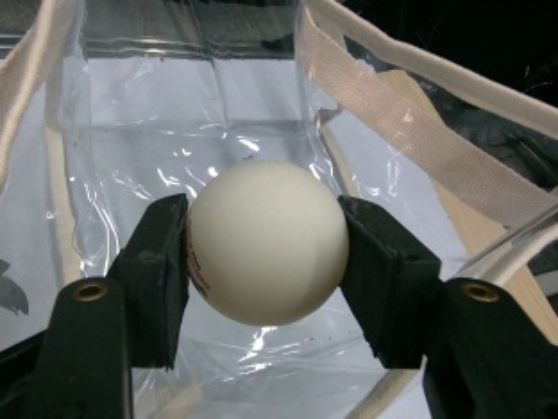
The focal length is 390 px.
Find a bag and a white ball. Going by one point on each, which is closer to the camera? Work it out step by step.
Bag: pixel (126, 115), depth ≈ 31.9 cm
White ball: pixel (265, 226), depth ≈ 8.3 cm
Depths: 8.3 < 31.9
Closer: white ball
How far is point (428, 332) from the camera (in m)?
0.07
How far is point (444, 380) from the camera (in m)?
0.07
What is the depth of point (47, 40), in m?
0.09
